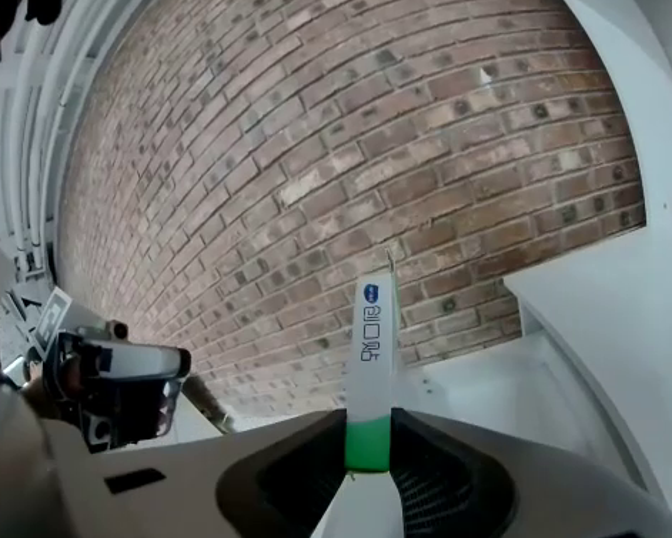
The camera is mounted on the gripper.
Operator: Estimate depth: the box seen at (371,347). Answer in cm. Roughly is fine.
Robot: 11 cm.
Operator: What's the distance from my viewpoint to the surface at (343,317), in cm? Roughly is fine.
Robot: Close to 59 cm.
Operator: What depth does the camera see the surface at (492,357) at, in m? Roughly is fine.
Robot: Looks like 0.32 m.
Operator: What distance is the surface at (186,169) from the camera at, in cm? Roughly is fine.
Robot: Roughly 62 cm from the viewpoint.
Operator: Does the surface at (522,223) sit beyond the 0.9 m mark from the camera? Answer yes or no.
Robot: No.
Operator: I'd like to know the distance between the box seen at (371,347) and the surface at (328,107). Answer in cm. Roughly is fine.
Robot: ~54 cm
